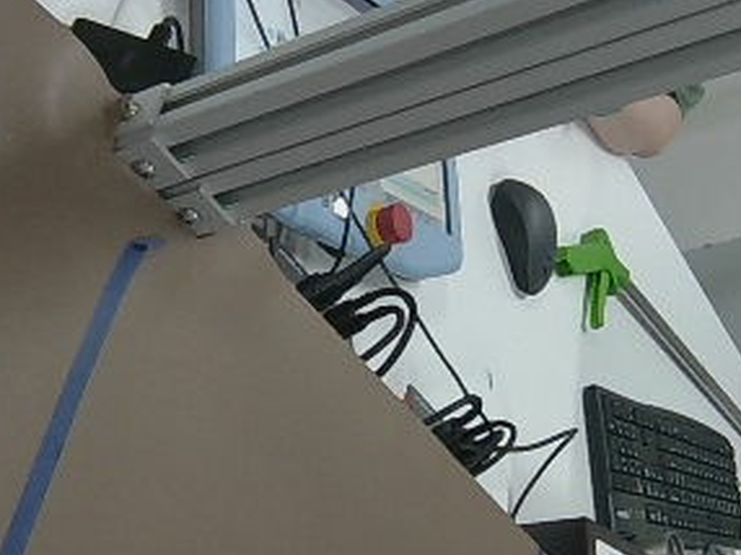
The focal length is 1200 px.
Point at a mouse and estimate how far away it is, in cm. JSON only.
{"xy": [524, 219], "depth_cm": 109.2}
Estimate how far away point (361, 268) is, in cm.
73.5
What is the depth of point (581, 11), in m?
0.425
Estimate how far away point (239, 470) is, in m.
0.556
